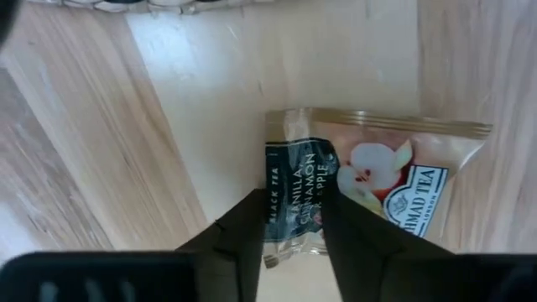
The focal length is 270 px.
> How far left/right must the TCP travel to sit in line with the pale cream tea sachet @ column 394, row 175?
Something like 0.029 m to the right.
